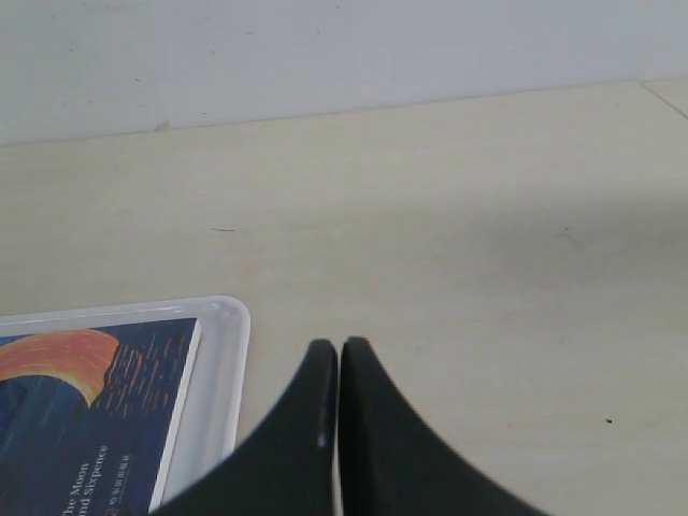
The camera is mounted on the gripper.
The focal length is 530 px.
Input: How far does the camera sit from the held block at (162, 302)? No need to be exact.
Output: I can't spot any held block.
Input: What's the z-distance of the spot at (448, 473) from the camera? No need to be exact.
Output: Around 3 inches.
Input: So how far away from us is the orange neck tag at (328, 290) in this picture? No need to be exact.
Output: I don't see an orange neck tag.
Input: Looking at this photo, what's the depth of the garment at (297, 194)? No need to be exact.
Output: I don't see any garment in this image.
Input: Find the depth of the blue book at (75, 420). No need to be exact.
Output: Around 12 inches.
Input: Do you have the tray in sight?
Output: Yes.
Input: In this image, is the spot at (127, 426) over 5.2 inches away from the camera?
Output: Yes.
